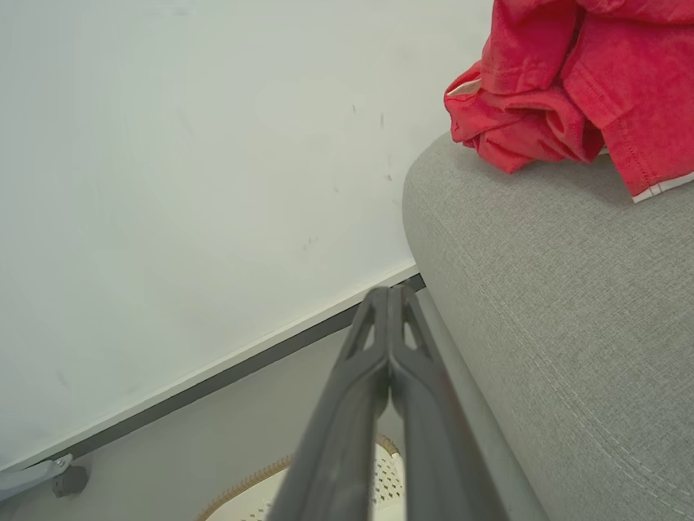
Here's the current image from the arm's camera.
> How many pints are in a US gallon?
There are eight pints in a US gallon.
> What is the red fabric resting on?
The red fabric is resting on a grey upholstered piece of furniture.
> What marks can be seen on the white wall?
Small dark scuffs and smudges
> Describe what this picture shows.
A gripper points down toward the floor between a scuffed white wall and a grey upholstered seat with crumpled red fabric on it, with part of a pale item with small holes visible below.
> Depth check: which is nearer the camera, pixel column 439, row 180 or pixel column 64, row 497?
Pixel column 439, row 180
> what depth is the point at column 617, row 70 at
Use m.
Around 0.24 m
> Please determine how far apart pixel column 20, row 434 and the point at column 617, row 70 are. Use m.
Around 1.23 m
> Next, the distance between pixel column 67, row 178 and pixel column 271, row 131. Use m.
Around 0.32 m
